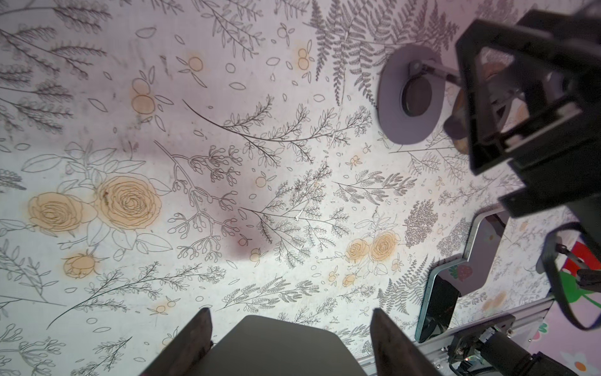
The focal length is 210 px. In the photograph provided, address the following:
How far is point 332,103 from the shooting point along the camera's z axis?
0.190 m

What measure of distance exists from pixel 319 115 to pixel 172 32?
0.379ft

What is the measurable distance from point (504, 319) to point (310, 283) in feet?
1.714

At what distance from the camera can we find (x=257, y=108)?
0.546 feet

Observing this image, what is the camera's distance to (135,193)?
0.489 ft

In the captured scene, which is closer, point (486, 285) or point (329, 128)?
point (329, 128)

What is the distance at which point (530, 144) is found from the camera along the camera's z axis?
10.9cm

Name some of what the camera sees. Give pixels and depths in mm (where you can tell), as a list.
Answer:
- stand (392,107): 215 mm
- phone (276,347)

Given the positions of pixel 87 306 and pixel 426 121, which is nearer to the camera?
pixel 87 306

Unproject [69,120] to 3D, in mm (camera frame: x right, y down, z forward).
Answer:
(-141, -39, 126)

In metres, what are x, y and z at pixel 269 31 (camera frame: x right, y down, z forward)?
(-0.023, -0.104, 0.156)

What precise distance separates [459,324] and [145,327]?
0.522m

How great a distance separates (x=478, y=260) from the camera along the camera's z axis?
347 mm

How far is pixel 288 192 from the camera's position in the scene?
0.196 m

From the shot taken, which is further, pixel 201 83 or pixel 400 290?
pixel 400 290

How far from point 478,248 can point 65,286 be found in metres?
0.489

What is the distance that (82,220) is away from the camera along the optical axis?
0.461 ft

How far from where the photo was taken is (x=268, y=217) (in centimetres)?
19.5
